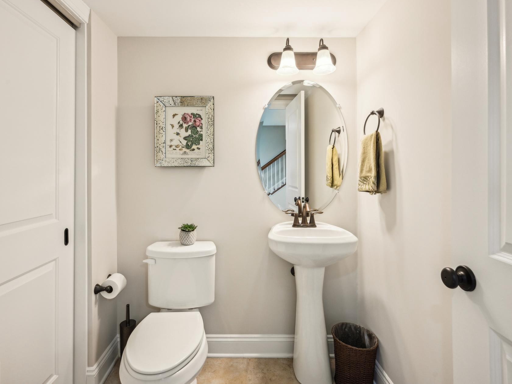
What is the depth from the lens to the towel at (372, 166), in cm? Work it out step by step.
Edges: (372, 133), (372, 193)
True size across the view ≈ 32.8 cm
Size in the image = 193 - 133 = 60 px
Focal length ≈ 280 px
Distance from the camera = focal length * true size / size in the image = 280 * 32.8 / 60 = 153.1 cm
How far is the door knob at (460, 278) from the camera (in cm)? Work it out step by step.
Edges: (441, 278), (475, 278)
True size across the view ≈ 9.2 cm
Size in the image = 475 - 441 = 34 px
Distance from the camera = focal length * true size / size in the image = 280 * 9.2 / 34 = 75.8 cm
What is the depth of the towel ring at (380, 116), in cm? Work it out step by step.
Edges: (383, 108), (364, 135)
True size across the view ≈ 17.7 cm
Size in the image = sqrt((383 - 364)^2 + (135 - 108)^2) = 33 px
Distance from the camera = focal length * true size / size in the image = 280 * 17.7 / 33 = 150.2 cm
